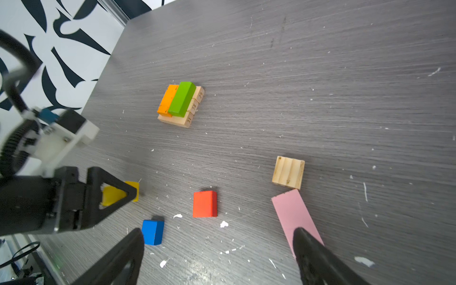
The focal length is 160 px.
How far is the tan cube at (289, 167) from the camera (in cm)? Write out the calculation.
Real span ≈ 2.9 cm
Edge pixels: (286, 185), (291, 158)
Span in the image = √((291 - 286)² + (185 - 158)²) = 27 px
Depth = focal length · real span / span in the image = 160 · 2.9 / 27 = 17.2 cm
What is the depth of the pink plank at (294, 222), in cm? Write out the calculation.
Real span ≈ 2.9 cm
Edge pixels: (282, 228), (310, 215)
Span in the image = √((310 - 282)² + (228 - 215)²) = 31 px
Depth = focal length · real span / span in the image = 160 · 2.9 / 31 = 15.0 cm
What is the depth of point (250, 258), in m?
0.176
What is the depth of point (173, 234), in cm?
23.2
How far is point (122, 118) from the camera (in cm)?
41.1
